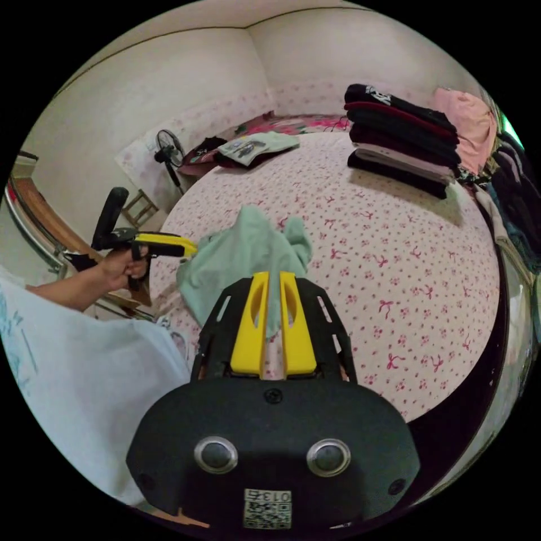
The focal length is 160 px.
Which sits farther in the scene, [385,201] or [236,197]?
[236,197]

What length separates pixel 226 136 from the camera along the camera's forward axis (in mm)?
1583

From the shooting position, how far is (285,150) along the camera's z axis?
0.643m

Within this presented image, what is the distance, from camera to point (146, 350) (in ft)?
0.724

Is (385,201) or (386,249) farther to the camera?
(385,201)

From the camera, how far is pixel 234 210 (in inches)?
18.31

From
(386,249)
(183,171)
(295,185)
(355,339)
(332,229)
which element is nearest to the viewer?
(355,339)

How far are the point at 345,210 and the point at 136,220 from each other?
6.763ft

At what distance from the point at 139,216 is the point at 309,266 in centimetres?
201.5

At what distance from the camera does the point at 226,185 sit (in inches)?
23.00

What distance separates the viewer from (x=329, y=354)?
63mm

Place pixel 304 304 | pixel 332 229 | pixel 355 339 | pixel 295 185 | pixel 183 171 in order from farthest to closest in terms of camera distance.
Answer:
pixel 183 171 > pixel 295 185 > pixel 332 229 > pixel 355 339 > pixel 304 304

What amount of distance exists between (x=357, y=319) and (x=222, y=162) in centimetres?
86.1

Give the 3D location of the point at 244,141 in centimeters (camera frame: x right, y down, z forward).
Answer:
(-12.5, -62.5, 57.9)

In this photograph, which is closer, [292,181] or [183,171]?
[292,181]

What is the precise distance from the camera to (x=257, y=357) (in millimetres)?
63

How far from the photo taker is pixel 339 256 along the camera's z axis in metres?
0.295

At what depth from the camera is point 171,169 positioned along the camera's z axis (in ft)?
3.961

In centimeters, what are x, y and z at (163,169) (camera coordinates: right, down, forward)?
(-124.0, -121.7, 133.3)

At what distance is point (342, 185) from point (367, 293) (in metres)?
0.341

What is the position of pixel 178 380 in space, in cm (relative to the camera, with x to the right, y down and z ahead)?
(-17.2, 19.6, 22.6)

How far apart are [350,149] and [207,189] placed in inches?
26.79

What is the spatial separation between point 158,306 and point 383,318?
0.513 meters
